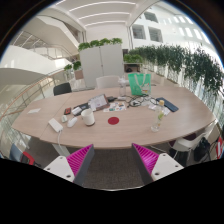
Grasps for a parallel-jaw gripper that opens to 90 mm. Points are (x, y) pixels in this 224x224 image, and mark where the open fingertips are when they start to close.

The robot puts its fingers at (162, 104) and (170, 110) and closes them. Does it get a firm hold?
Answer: No

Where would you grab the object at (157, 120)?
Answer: [[157, 103], [166, 108]]

